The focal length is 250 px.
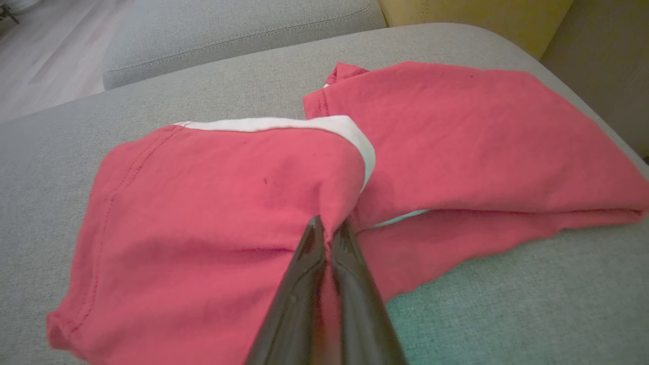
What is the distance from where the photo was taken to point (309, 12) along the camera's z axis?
0.420 meters

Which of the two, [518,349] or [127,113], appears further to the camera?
[127,113]

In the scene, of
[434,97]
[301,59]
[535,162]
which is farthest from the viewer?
[301,59]

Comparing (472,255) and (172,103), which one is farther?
(172,103)

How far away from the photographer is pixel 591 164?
5.80 inches

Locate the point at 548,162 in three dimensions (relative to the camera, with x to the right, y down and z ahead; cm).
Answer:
(13.6, -2.4, 14.7)

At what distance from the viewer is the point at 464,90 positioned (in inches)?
7.01

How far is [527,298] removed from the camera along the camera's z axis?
13.6 cm

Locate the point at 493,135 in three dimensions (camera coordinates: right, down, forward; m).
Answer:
(0.108, -0.043, 0.158)

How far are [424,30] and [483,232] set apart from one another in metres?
0.302

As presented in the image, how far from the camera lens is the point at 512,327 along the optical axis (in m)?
0.131

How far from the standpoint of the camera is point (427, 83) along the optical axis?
0.600ft

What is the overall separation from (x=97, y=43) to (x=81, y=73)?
1.040ft

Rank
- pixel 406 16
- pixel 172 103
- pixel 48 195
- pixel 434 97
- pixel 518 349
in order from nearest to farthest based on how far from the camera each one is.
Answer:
pixel 518 349 → pixel 434 97 → pixel 48 195 → pixel 172 103 → pixel 406 16

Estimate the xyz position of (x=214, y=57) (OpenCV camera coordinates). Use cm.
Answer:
(-19.1, -25.1, 42.5)

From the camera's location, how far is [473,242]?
0.462 ft

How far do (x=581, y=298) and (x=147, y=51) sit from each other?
0.621m

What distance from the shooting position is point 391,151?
0.161 m

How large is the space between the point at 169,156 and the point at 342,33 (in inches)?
16.32

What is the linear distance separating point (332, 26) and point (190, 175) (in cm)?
41.9

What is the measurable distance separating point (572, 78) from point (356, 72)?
51.6 cm

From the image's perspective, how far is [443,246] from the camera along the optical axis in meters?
0.141

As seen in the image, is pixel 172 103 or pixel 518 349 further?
pixel 172 103
